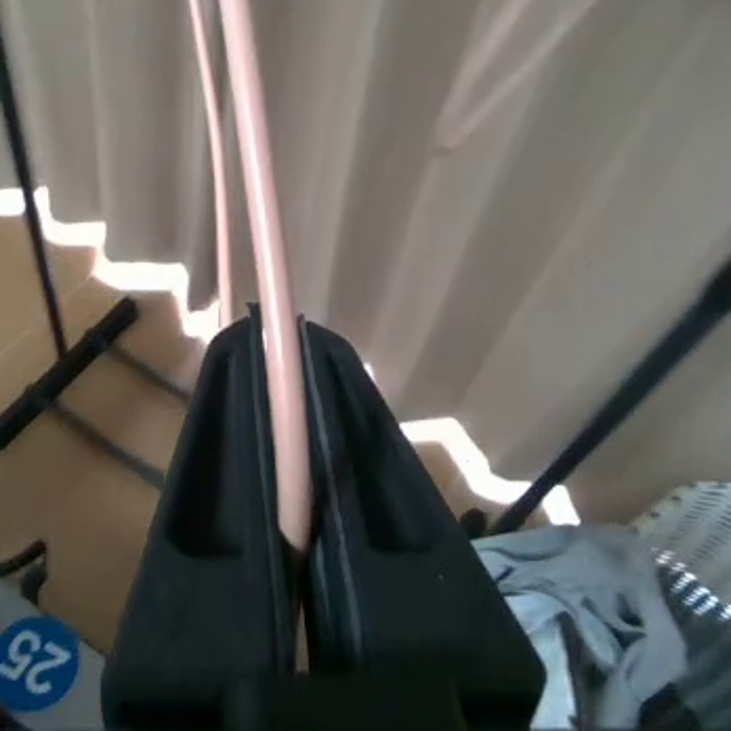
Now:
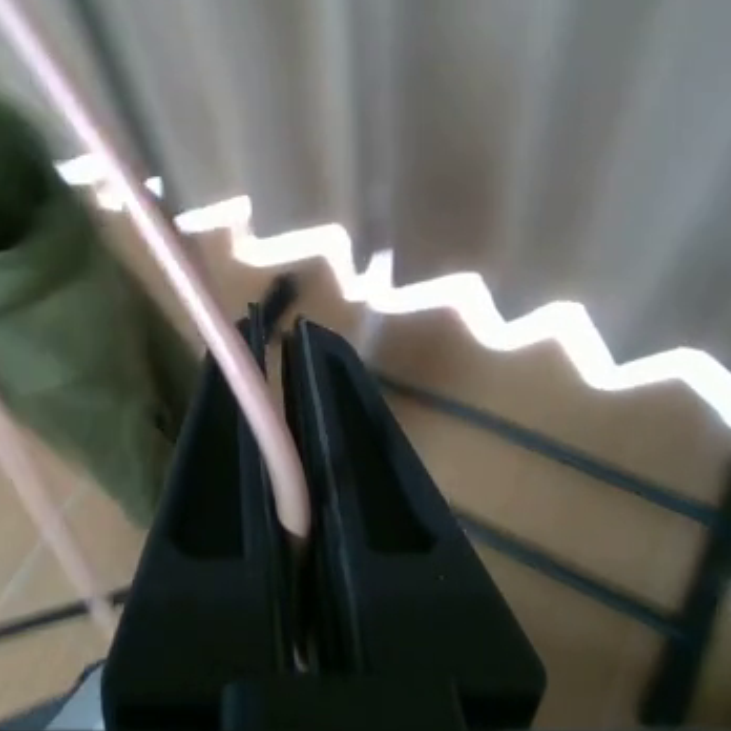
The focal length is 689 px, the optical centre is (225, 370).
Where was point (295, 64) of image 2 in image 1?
[162, 110]
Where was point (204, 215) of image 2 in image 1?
[68, 230]
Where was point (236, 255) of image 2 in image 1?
[95, 272]
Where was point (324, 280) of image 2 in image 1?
[169, 312]
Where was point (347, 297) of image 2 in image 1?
[185, 331]
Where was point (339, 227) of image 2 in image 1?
[183, 269]
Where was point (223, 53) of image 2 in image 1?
[103, 87]
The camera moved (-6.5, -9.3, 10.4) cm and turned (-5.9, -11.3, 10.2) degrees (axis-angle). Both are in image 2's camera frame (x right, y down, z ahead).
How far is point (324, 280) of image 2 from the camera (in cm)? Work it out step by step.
Same point in image 1: (169, 312)
Lens distortion: small
Corrected for the turn = (169, 312) rotated by (5.9, 11.3, -10.2) degrees = (289, 238)
Parallax in y = 238 - 280 = -42 px
Pixels from centre = 238 - 370 = -132 px
Depth = (focal length · move down - pixels from centre · move ahead) / parallax = (689 · (-9.3) - (-132) · 10.4) / (-42) = (-6407.7 - (-1372.8)) / (-42) = -5034.9 / (-42) = 119.9 cm
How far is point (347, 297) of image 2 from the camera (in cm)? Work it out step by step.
Same point in image 1: (185, 331)
Lens distortion: small
Corrected for the turn = (185, 331) rotated by (5.9, 11.3, -10.2) degrees = (308, 254)
Parallax in y = 254 - 297 = -43 px
Pixels from centre = 254 - 370 = -116 px
Depth = (focal length · move down - pixels from centre · move ahead) / parallax = (689 · (-9.3) - (-116) · 10.4) / (-43) = (-6407.7 - (-1206.4)) / (-43) = -5201.3 / (-43) = 121.0 cm
